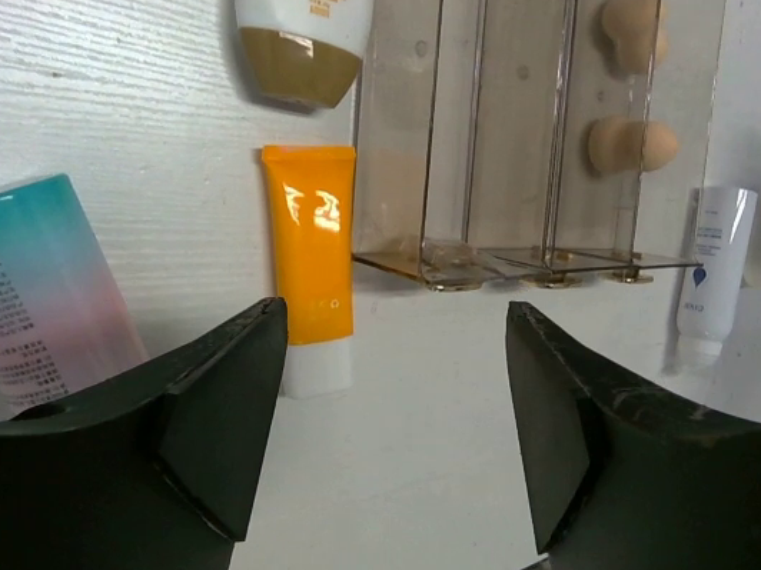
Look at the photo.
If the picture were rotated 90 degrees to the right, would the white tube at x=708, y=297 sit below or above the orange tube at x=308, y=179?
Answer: below
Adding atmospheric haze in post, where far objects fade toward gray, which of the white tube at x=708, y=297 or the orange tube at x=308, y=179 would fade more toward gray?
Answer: the white tube
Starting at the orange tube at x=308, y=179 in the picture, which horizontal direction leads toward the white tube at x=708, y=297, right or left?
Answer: right
